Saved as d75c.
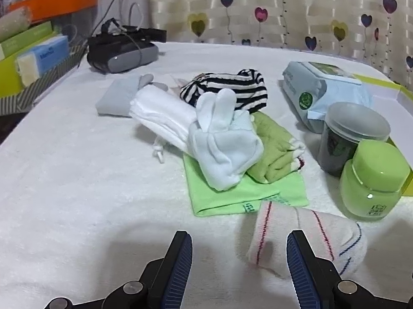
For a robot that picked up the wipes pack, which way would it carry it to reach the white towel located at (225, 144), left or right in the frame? Left.
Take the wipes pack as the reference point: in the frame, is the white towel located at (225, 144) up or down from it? Down.
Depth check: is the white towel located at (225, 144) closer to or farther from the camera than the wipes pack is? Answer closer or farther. Closer.
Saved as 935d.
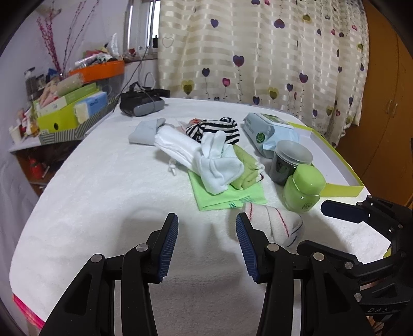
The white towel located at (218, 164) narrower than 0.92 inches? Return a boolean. False
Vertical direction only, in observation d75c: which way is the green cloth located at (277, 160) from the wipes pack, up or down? Down.
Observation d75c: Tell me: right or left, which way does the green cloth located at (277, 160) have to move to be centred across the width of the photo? Left.
